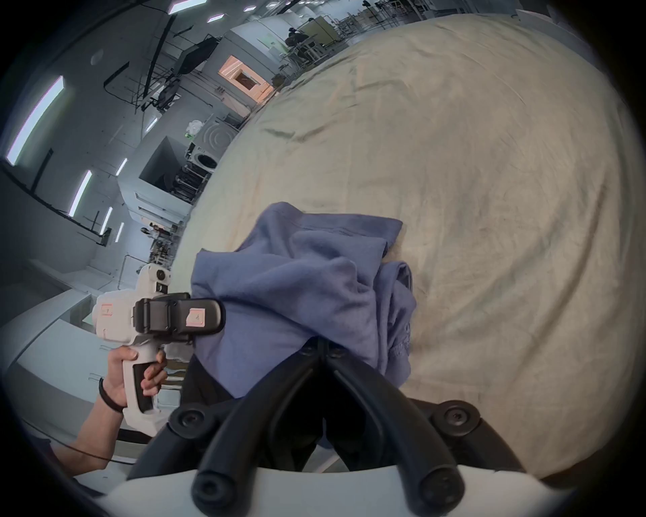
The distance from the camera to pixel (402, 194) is 12.9 cm.
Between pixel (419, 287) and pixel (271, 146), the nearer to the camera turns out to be pixel (419, 287).
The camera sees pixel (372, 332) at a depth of 9.4 cm.
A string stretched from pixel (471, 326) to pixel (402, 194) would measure 10.0 cm.
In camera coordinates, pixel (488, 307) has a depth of 7.4 cm.
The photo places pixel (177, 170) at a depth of 535.4 cm.
